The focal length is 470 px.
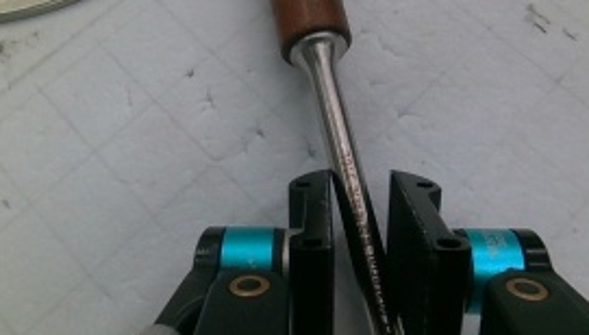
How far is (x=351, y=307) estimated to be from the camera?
9.2 cm

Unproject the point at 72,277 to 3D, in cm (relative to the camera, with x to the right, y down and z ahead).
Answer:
(-5.1, 2.5, 10.9)

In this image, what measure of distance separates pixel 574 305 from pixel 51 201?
11.2 centimetres

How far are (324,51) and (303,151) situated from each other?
0.028 meters

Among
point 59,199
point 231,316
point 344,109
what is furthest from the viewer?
point 59,199

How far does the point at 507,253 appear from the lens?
0.247 ft

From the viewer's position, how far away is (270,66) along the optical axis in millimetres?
126

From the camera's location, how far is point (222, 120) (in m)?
0.121

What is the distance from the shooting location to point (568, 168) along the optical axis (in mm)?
115

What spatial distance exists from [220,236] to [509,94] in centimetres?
8.6

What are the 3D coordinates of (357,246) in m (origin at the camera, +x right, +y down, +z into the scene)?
(0.012, 0.015, 0.089)

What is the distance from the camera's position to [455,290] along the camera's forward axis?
0.234ft

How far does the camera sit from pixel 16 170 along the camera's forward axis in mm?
118

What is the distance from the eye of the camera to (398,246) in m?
0.086

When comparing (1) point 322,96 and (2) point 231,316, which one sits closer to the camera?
(2) point 231,316

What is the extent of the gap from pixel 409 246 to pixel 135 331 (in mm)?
65

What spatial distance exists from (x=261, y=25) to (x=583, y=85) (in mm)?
88

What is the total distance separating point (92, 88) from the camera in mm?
125

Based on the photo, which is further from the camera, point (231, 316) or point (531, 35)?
point (531, 35)

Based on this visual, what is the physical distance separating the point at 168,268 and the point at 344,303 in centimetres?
4.3

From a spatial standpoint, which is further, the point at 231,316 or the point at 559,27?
the point at 559,27

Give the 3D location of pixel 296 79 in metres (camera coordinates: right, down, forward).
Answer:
(0.001, -0.023, 0.125)

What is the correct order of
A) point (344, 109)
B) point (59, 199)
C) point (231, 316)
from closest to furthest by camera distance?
1. point (231, 316)
2. point (344, 109)
3. point (59, 199)
